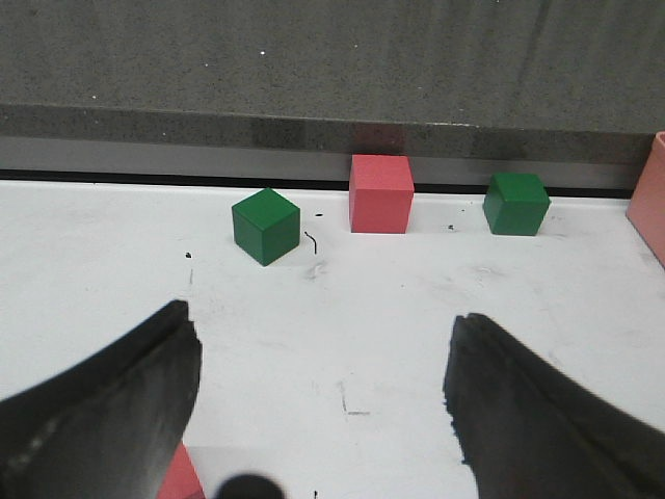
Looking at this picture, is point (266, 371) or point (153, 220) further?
point (153, 220)

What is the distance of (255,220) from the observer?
0.470 m

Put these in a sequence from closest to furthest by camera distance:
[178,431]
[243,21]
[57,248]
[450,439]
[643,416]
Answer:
[178,431] → [450,439] → [643,416] → [57,248] → [243,21]

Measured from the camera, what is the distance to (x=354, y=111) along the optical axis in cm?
53.9

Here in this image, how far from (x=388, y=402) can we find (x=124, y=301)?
244 mm

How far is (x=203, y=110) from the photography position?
52.1 cm

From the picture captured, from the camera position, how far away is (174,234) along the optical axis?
20.44 inches

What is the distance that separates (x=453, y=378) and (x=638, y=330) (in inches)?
17.11

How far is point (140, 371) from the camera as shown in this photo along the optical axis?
0.084 m

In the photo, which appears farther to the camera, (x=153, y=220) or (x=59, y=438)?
(x=153, y=220)

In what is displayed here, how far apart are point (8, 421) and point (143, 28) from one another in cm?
68.7

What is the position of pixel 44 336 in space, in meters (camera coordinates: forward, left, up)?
(0.422, 0.237, -0.090)

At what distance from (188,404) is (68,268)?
429 millimetres

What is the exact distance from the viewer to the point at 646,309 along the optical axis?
0.483m

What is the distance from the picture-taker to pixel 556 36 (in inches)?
28.63

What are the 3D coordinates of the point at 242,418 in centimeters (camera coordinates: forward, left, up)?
(37.9, 6.7, -14.2)

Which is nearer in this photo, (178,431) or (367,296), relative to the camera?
(178,431)

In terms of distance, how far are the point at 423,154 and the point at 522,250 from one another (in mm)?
144

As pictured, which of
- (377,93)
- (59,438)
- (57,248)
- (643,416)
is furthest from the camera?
(377,93)

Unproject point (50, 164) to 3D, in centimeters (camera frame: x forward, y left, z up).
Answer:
(56.7, 31.2, 6.8)

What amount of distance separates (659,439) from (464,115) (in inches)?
20.01

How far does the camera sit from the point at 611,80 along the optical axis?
631mm

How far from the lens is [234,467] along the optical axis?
0.353 metres
